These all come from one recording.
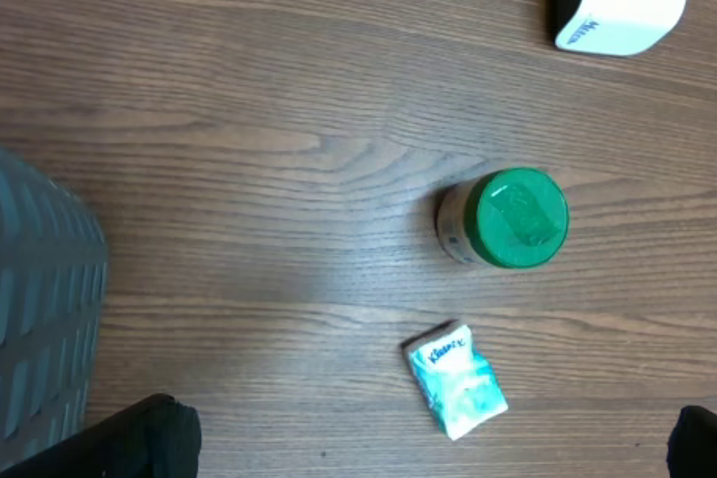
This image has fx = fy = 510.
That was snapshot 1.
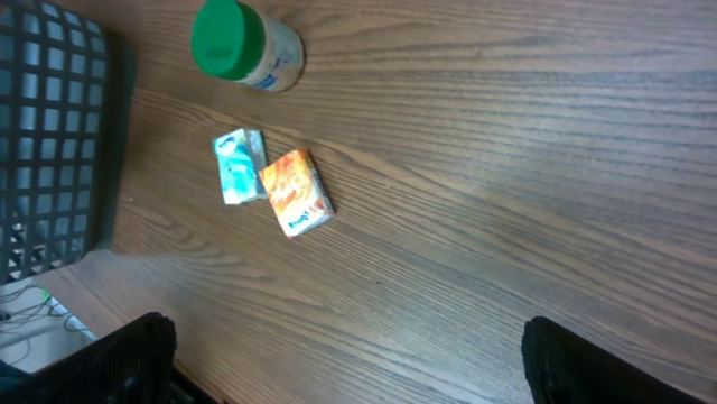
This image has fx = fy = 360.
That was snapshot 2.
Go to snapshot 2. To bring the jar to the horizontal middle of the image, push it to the right.
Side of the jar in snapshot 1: right.
